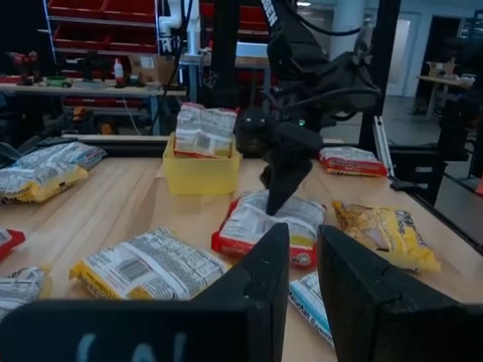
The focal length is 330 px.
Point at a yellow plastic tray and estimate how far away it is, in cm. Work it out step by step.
Location: (198, 176)
Endpoints: (163, 163), (237, 170)
Span in the image = sqrt((237 - 163)**2 + (170 - 163)**2) = 74 px
True span ~ 12.2 cm
Depth = focal length * true span / span in the image = 330 * 12.2 / 74 = 54.4 cm
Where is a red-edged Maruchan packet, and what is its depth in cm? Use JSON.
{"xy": [343, 160], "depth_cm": 69.1}
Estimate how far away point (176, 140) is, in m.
0.569
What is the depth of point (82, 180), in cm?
58.8
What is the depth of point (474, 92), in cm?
79.2
